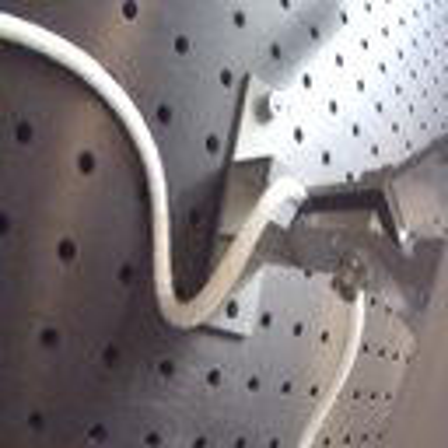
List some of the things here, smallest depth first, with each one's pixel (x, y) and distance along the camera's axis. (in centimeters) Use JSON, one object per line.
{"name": "thin white cord", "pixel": [19, 33], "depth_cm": 10.2}
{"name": "metal bracket", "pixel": [264, 124], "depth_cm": 17.0}

